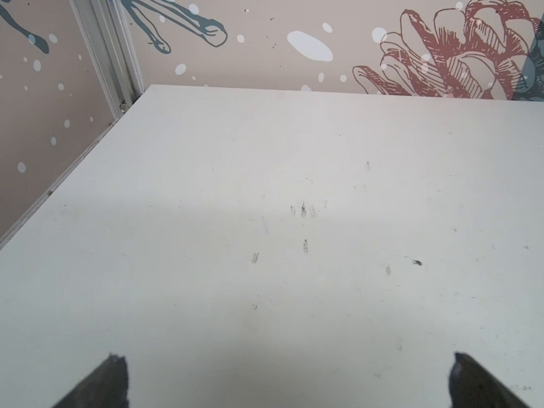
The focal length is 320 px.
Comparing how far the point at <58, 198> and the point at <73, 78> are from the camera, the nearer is the point at <58, 198>.
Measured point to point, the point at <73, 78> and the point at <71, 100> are twenty-six millimetres apart.
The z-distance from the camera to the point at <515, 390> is one hundred eighty millimetres.
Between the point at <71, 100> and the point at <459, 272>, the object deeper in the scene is the point at <71, 100>.
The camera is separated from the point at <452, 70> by four hundred sixteen millimetres.
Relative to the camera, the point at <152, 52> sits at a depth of four hundred fifty-nine millimetres.
